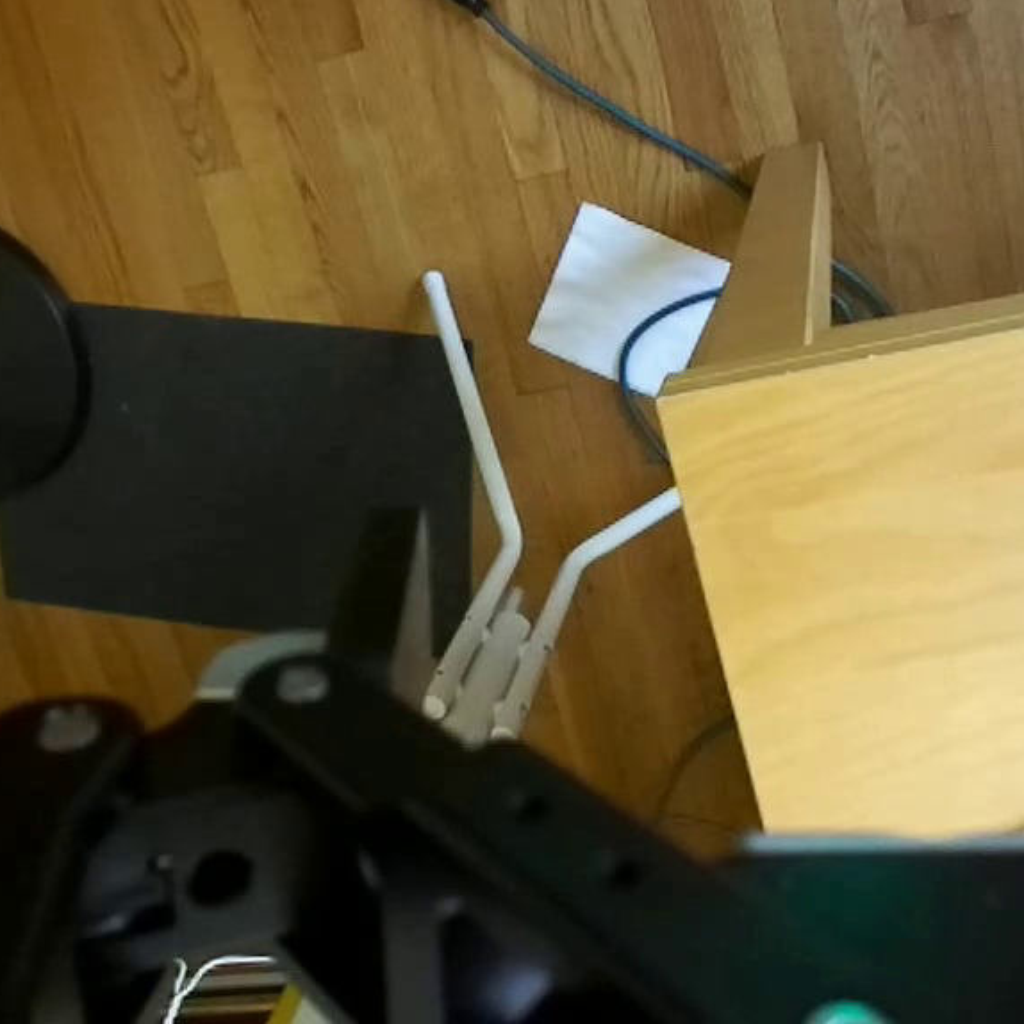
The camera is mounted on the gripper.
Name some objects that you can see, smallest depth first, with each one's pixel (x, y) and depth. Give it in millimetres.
- white metal stand: [486, 680], 969 mm
- white paper sheet: [612, 272], 1370 mm

